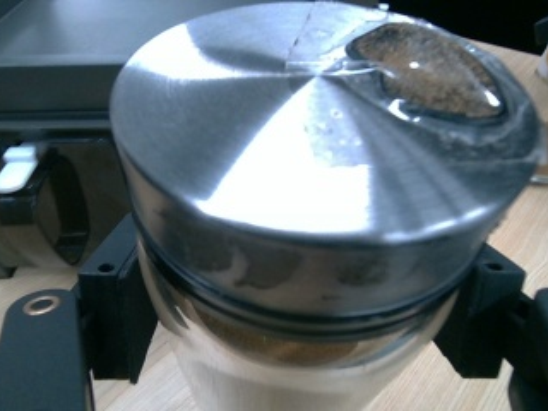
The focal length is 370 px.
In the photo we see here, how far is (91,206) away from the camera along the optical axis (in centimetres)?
16.4

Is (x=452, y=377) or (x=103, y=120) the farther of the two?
(x=452, y=377)

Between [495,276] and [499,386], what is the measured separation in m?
0.14

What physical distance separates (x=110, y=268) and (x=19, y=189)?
3.49 inches

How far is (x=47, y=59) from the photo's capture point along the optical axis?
4.90 inches

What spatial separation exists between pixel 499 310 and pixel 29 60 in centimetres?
15.6

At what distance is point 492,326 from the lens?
0.08 metres

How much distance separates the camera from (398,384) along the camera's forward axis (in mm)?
174

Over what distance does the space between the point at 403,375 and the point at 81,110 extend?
18.1cm

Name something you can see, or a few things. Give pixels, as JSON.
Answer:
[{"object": "dark five-sided tray", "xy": [7, 52]}, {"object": "shiny steel lid", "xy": [324, 161]}]

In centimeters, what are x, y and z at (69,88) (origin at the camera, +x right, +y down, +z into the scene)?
(-7.5, -4.3, 12.9)

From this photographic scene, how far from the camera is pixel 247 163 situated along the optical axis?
2.09 inches

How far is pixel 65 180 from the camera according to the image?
149mm

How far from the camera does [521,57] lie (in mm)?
475

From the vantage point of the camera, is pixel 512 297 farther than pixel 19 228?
No

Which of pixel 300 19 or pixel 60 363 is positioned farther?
pixel 300 19

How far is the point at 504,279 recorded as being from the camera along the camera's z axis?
0.240ft

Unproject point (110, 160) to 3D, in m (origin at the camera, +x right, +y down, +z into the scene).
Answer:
(-0.067, -0.018, 0.146)
